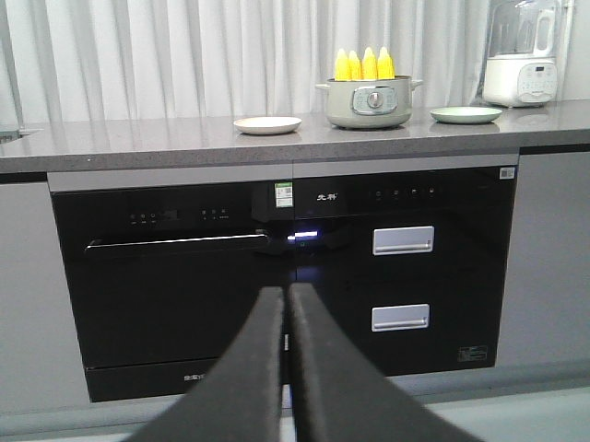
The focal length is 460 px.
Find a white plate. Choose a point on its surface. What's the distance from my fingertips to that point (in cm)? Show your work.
Where the fingertips would meet: at (284, 316), depth: about 12.0 cm
White plate: at (281, 126), depth: about 122.7 cm
Ahead = object depth - fingertip depth = 122.7 - 12.0 = 110.7 cm
Right of the fingertips: about -0.6 cm
Down from the fingertips: about -23.5 cm
Total distance = sqrt(ahead^2 + right^2 + down^2) = sqrt(110.7^2 + (-0.6)^2 + (-23.5)^2) = 113.2 cm
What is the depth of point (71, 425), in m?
1.216
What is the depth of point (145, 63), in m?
1.657
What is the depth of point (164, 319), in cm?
121.8
